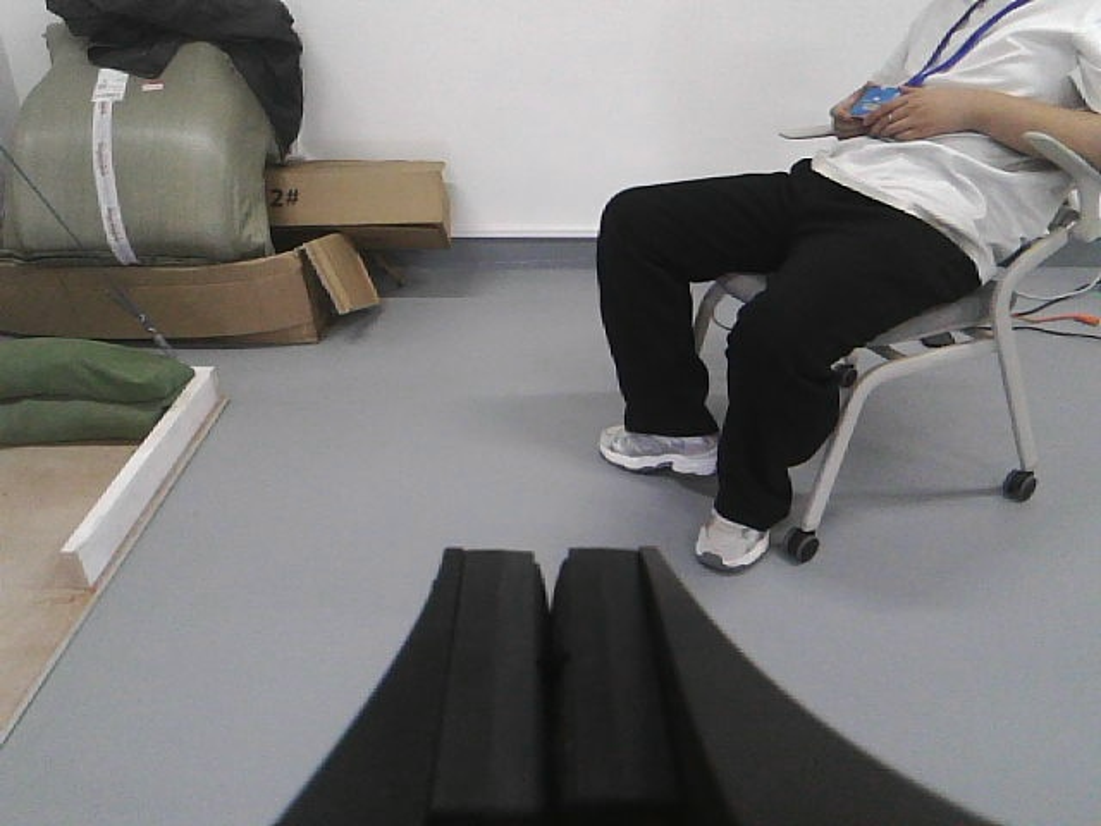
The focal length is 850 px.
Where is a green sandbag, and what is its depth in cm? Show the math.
Position in the image: (59, 369)
Edge pixels: (95, 399), (97, 341)
Size in pixels = √((97 − 95)² + (399 − 341)²) = 58 px
Physical size ≈ 12.8 cm
Depth = focal length × physical size ÷ size in pixels = 850 × 12.8 ÷ 58 = 187.6 cm
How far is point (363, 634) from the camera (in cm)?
134.2
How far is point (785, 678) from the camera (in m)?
1.251
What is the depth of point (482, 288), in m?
2.603
